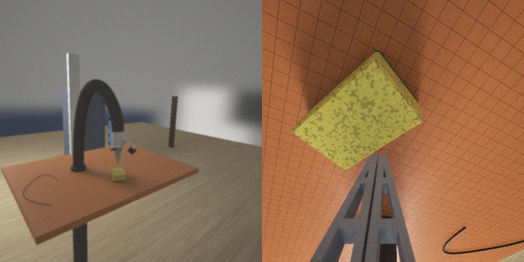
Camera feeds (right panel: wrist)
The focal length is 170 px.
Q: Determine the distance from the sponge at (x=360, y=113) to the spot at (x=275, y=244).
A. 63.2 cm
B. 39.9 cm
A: B. 39.9 cm
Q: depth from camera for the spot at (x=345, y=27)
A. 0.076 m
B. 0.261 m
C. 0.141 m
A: C. 0.141 m
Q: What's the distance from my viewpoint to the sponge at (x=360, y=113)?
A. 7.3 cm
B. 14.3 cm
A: B. 14.3 cm
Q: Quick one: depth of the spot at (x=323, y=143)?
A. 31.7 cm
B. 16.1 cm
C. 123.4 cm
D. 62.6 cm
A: B. 16.1 cm
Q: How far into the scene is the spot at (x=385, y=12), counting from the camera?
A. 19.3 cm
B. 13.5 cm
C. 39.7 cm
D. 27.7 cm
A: B. 13.5 cm
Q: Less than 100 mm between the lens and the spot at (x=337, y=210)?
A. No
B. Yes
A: A. No
